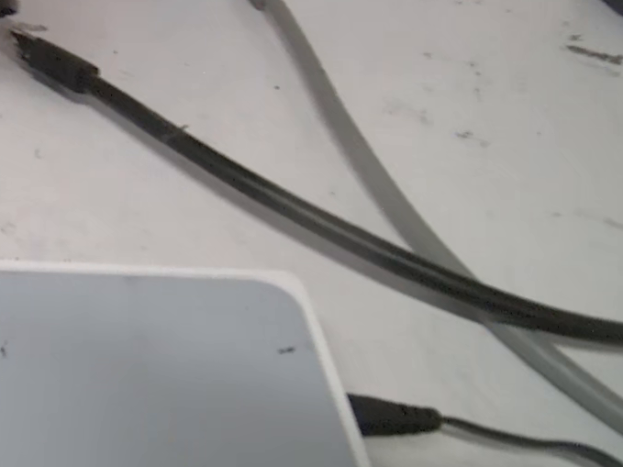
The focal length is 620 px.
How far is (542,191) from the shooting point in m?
0.25

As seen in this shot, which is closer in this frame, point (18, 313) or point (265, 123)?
point (18, 313)

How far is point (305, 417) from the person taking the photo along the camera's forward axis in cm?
11.5

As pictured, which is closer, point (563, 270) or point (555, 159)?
point (563, 270)

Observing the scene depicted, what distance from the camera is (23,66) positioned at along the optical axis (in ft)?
0.69

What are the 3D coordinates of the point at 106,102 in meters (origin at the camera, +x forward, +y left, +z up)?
(0.195, 0.064, 0.040)

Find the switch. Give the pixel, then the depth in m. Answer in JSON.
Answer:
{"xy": [58, 444], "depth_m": 0.092}

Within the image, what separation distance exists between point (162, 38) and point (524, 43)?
0.17 m

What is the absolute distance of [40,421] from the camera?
0.09m

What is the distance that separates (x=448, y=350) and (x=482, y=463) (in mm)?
31

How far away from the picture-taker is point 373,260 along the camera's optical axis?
0.18m

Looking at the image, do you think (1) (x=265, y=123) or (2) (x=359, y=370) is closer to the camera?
(2) (x=359, y=370)

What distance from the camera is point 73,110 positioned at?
19.9cm

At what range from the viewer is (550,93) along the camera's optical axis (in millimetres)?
306

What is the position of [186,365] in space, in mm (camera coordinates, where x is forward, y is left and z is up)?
(114, 22, -23)

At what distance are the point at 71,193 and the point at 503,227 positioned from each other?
0.13m

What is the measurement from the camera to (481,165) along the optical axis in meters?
0.25

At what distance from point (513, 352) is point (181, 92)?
0.13 metres
